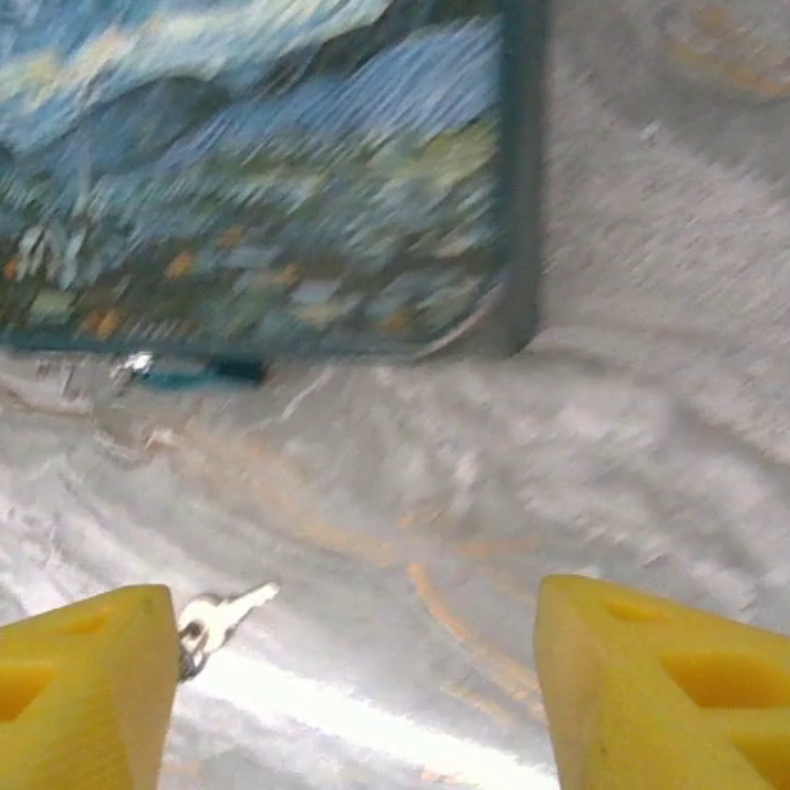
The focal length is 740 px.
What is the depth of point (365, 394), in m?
0.188
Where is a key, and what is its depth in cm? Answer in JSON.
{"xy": [223, 609], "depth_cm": 19.9}
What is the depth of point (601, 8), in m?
0.173
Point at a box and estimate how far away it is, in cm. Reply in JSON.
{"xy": [157, 129], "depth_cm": 12.4}
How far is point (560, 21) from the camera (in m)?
0.176
